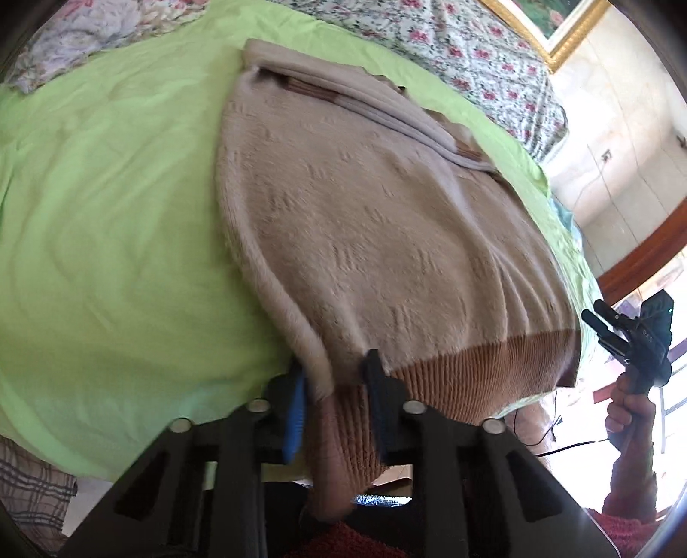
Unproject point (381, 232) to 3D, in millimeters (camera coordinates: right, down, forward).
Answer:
(30, -39, 178)

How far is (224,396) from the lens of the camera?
108mm

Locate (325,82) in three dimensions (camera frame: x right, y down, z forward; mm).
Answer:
(-15, -248, 248)

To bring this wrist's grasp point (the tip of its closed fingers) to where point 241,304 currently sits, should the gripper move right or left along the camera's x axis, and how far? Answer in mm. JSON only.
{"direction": "left", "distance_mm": 47}

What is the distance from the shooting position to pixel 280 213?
0.149 metres

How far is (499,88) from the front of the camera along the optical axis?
20.24 inches

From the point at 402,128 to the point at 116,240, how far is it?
35.6 centimetres

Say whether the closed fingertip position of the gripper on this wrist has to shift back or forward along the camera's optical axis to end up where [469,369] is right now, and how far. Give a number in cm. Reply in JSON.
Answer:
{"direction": "forward", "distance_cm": 3.4}

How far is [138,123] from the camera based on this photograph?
14.0 cm

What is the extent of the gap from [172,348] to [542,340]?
32.3 centimetres

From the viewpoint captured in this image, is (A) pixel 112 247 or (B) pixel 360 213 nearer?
(A) pixel 112 247

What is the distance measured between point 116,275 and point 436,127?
442 mm

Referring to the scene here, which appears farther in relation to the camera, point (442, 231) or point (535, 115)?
point (535, 115)

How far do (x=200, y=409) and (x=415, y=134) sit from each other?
0.396 meters

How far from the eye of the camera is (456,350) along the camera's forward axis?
0.534 ft

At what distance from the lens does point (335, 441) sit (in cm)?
11.0

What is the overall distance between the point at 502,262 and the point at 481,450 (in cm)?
23.3

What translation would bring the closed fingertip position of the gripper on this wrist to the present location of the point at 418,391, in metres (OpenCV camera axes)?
(0.047, 0.025, 0.013)

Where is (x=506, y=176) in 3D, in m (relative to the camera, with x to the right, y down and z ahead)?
(0.401, -0.270, 0.503)

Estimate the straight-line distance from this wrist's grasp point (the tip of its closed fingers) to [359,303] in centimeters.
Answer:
3.3

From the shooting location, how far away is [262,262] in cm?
12.9

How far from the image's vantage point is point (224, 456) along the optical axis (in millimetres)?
55

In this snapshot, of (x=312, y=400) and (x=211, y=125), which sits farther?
(x=211, y=125)

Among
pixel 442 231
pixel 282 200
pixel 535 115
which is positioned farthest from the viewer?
pixel 535 115

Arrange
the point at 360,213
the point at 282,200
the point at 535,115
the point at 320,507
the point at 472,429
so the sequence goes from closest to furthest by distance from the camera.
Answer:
the point at 472,429 → the point at 320,507 → the point at 282,200 → the point at 360,213 → the point at 535,115

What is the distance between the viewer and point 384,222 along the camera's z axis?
7.24 inches

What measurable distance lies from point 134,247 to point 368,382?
13.3 cm
